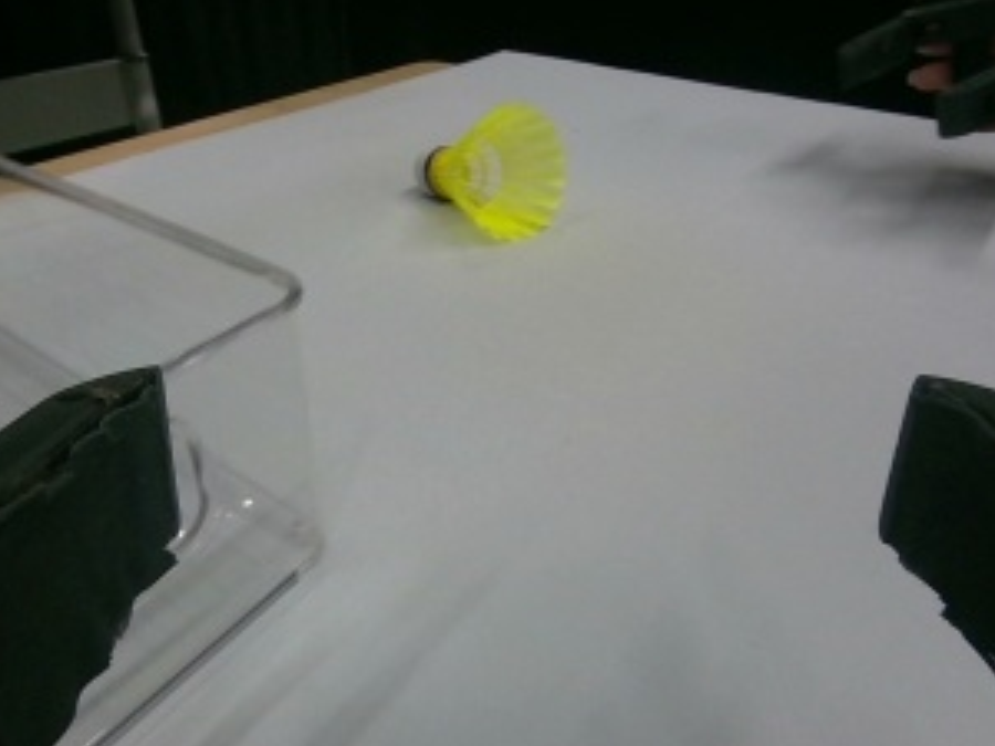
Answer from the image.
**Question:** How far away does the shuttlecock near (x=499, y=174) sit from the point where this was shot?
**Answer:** 361 millimetres.

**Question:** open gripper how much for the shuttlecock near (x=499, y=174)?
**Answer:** 59 millimetres.

